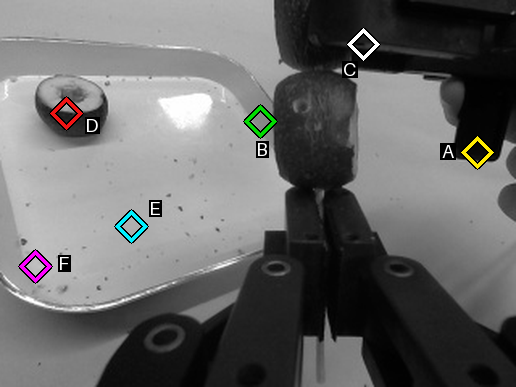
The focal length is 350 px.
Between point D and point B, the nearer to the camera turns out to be point D.
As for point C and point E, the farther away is point E.
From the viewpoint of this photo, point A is 5.1 inches away.
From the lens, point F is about 5.1 inches away.
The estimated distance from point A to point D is 6.7 inches.
